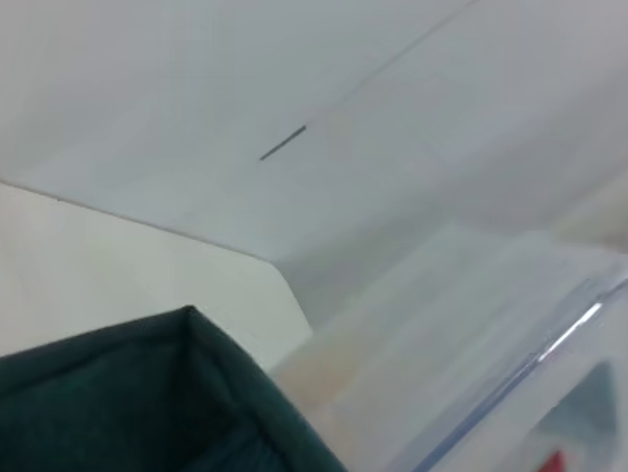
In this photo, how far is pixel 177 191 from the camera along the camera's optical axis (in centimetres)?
69.5

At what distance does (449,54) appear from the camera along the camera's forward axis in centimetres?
71.3

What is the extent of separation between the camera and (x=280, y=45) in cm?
58.7

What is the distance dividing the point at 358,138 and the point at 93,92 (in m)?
0.285

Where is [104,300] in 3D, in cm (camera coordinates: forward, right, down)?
(59.3, -13.4, 4.1)

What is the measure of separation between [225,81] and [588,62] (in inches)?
15.92

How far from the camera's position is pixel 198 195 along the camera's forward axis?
719 millimetres

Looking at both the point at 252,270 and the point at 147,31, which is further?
the point at 252,270

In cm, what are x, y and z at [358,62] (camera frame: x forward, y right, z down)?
(65.5, 3.0, -11.8)

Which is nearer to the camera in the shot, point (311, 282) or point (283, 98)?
point (283, 98)

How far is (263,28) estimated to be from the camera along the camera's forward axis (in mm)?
560

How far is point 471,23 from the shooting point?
686 millimetres

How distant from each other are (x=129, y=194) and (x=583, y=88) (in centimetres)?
46.8

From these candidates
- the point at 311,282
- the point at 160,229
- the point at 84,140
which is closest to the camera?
the point at 84,140

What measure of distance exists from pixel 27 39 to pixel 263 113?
21.7 centimetres

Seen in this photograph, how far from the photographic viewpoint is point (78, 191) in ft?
2.039

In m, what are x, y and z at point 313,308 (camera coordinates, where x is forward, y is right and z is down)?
(1.152, -0.001, 0.089)

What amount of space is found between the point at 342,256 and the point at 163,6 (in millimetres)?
556

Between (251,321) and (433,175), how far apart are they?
24.6 cm

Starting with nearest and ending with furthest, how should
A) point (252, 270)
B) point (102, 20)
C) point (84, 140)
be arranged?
point (102, 20) → point (84, 140) → point (252, 270)

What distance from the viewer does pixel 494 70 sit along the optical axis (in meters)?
0.778

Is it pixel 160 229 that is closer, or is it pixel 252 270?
pixel 160 229

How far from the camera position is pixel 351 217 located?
0.930 meters
